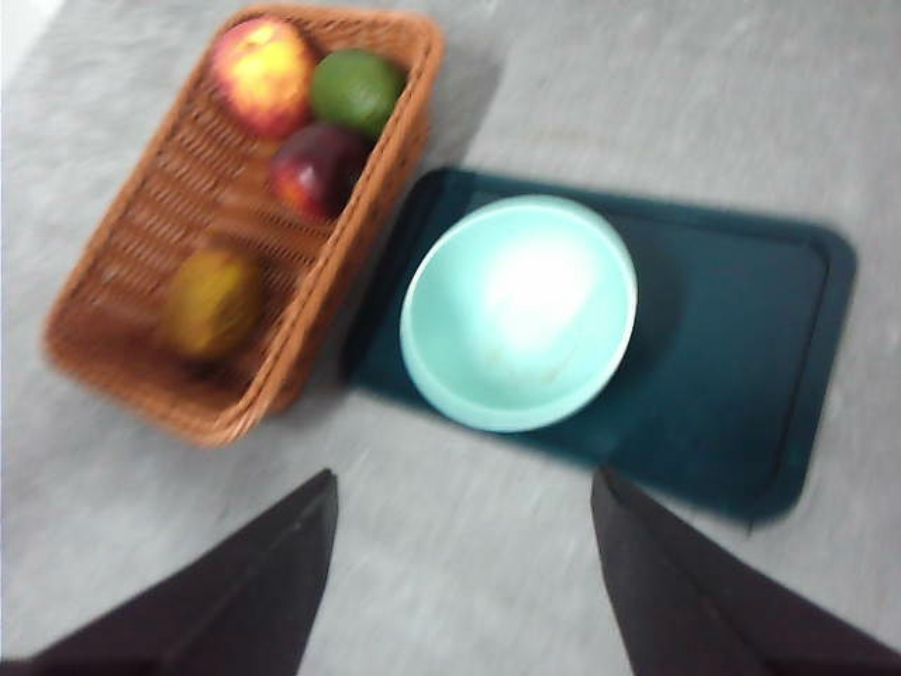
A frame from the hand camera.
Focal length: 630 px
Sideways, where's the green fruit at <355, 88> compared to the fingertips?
left by 69 millimetres
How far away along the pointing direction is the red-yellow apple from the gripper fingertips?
362 millimetres
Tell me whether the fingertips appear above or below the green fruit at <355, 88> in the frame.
below
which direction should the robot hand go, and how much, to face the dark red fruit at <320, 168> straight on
left by 88 millimetres and up by 26 millimetres
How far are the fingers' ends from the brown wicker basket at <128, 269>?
410 millimetres
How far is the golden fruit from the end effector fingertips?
315 millimetres
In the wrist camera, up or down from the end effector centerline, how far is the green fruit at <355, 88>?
up by 73 millimetres
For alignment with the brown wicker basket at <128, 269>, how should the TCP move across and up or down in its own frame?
left by 235 millimetres and down by 47 millimetres
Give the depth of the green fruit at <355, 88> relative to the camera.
410 millimetres
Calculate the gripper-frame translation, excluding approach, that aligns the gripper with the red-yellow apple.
left by 134 millimetres and up by 81 millimetres
